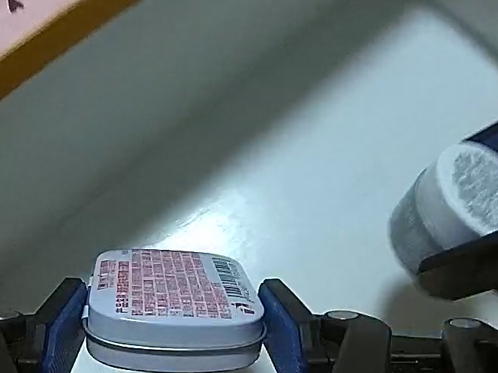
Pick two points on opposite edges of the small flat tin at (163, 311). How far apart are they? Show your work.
Real size ~ 4.0 cm
Edges: (86, 307), (262, 318)
Size in the image = sqrt((262 - 86)**2 + (318 - 307)**2) = 176 px
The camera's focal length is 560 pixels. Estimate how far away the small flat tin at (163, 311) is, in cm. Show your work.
Depth = focal length * real size / size in the image = 560 * 4.0 / 176 = 12.7 cm
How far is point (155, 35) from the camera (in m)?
0.213
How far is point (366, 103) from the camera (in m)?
0.277
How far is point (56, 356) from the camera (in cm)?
10.2
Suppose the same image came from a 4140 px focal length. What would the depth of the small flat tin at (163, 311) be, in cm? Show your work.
Depth = focal length * real size / size in the image = 4140 * 4.0 / 176 = 94.1 cm
